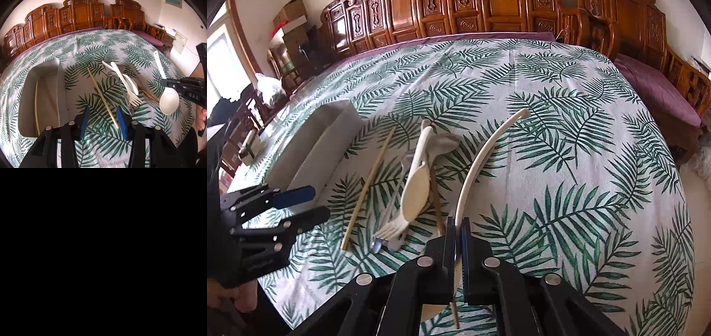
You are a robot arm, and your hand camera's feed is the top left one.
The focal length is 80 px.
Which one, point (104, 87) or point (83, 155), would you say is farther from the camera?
point (104, 87)

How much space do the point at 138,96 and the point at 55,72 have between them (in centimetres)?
26.2

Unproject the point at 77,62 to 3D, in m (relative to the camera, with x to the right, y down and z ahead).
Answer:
(-0.093, -0.093, 0.266)

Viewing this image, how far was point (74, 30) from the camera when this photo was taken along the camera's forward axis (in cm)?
90.8

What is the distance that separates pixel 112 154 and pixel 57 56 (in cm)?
39.6

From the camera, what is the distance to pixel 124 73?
24.0cm

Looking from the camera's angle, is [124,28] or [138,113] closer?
[138,113]

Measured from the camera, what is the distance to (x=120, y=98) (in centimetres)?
18.9

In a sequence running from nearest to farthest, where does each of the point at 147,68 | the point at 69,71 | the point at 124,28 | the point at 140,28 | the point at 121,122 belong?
1. the point at 121,122
2. the point at 69,71
3. the point at 147,68
4. the point at 124,28
5. the point at 140,28

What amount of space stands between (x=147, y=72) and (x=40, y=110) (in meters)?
0.36

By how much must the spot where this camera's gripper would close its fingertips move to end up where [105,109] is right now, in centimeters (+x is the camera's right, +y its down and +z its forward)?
(0.5, 1.3, 4.2)

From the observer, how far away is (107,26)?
846mm

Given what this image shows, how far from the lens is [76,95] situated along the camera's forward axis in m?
0.19

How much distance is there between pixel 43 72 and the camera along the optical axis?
0.687ft

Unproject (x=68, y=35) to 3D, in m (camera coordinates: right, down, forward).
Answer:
(-0.267, -0.393, 0.463)

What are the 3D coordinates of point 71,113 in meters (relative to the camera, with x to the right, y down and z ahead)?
(-0.073, 0.058, 0.163)

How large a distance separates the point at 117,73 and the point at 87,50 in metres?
0.19

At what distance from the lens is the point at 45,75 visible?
0.22 metres

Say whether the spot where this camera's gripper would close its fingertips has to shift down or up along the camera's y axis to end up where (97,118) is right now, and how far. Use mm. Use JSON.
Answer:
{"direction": "down", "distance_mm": 30}

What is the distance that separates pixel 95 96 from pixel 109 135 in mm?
96

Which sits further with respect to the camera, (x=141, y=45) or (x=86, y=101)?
(x=141, y=45)

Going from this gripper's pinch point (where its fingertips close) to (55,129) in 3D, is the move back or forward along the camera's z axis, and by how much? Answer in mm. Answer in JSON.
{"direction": "back", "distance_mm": 63}

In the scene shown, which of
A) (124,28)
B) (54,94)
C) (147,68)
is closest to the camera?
(54,94)

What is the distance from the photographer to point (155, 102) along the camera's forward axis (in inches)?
7.22

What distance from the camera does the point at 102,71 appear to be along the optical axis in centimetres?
24.0

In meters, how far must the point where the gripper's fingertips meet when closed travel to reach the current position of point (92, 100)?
0.06

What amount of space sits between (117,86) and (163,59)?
1.186 feet
